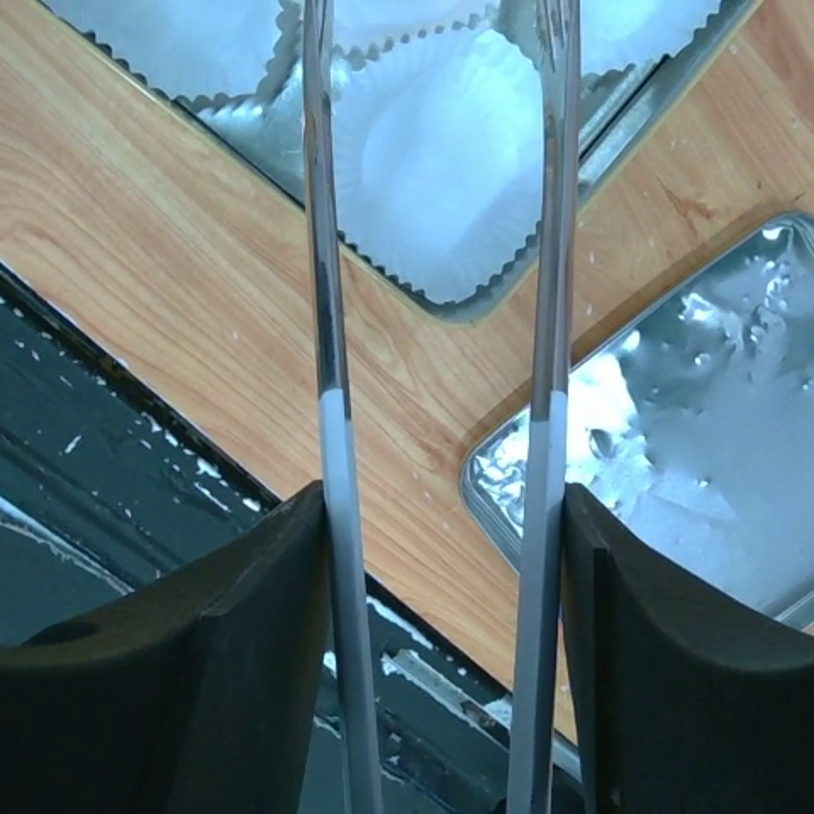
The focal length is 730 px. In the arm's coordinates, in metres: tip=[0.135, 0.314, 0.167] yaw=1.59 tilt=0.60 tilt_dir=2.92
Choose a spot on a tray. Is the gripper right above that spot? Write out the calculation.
Tray: pixel (755, 441)
Where the gripper would land: (402, 346)
Offset right in the image ≈ 0.157 m
Offset up in the image ≈ -0.049 m
Image right, in the arm's axes = (cos(yaw), sin(yaw)) = (cos(1.59), sin(1.59)) = (-0.019, 1.000)
Image up, in the arm's axes = (-sin(yaw), cos(yaw)) = (-1.000, -0.019)
Move = offset right × image right + offset up × image up = 0.157 × (-0.019, 1.000) + (-0.049) × (-1.000, -0.019) = (0.046, 0.158) m
Goal = tip + move = (0.135, 0.314) + (0.046, 0.158) = (0.181, 0.472) m
Length of the move = √(0.046² + 0.158²) = 0.165 m
Lined up (within 0.02 m)? 0.165 ≥ 0.02, so no
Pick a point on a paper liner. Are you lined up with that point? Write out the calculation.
Paper liner: pixel (440, 105)
Where the gripper would land: (402, 346)
Offset right in the image ≈ 0.014 m
Offset up in the image ≈ 0.087 m
Image right, in the arm's axes = (cos(yaw), sin(yaw)) = (cos(1.59), sin(1.59)) = (-0.019, 1.000)
Image up, in the arm's axes = (-sin(yaw), cos(yaw)) = (-1.000, -0.019)
Move = offset right × image right + offset up × image up = 0.014 × (-0.019, 1.000) + 0.087 × (-1.000, -0.019) = (-0.087, 0.012) m
Goal = tip + move = (0.135, 0.314) + (-0.087, 0.012) = (0.048, 0.326) m
Length of the move = √((-0.087)² + 0.012²) = 0.088 m
Lined up (within 0.02 m)? 0.088 ≥ 0.02, so no
